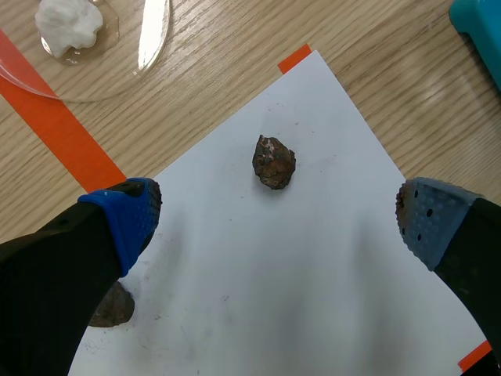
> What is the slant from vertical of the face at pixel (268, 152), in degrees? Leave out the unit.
61
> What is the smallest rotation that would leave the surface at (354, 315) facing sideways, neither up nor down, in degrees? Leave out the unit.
90
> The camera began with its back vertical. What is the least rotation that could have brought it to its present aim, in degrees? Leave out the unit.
82
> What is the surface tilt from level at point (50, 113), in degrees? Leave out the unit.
0
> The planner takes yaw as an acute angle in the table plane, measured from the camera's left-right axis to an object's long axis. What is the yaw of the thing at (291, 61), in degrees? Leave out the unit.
37
